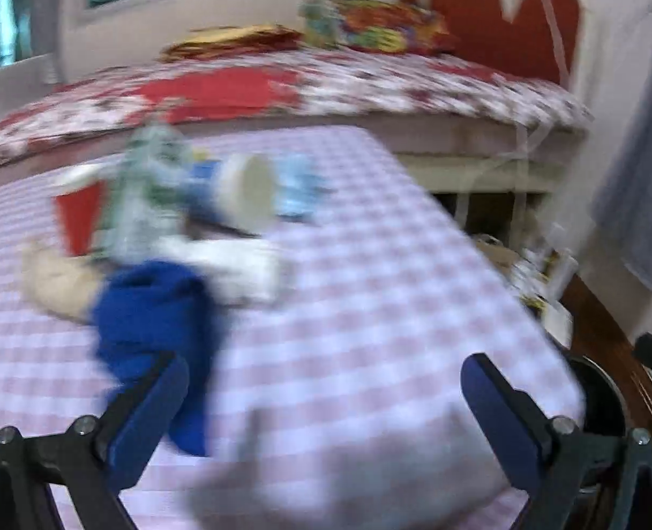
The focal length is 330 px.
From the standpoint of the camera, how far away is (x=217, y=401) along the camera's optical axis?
16.6cm

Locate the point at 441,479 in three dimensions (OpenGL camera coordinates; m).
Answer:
(0.058, -0.107, -0.131)

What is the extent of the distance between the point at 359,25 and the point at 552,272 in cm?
118.8

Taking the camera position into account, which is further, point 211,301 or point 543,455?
point 211,301

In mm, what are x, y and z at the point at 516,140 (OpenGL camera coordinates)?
(459, 297, -653)

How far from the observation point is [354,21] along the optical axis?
1.10 m

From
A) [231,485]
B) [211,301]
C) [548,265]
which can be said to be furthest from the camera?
[548,265]

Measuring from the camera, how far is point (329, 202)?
1.069 feet

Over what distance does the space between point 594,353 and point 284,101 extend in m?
1.00

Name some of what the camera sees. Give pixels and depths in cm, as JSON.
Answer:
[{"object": "tabletop", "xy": [384, 282], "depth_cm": 23.9}]

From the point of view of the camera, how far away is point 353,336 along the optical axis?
20.3cm

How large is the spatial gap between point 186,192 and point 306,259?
11.8 cm

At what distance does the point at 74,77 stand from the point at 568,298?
2.80 m

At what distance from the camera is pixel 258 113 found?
1.656ft

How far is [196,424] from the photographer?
15.0 cm

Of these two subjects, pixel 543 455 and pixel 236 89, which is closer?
pixel 543 455

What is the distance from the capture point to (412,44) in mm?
1111

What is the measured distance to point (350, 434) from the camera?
0.501 ft
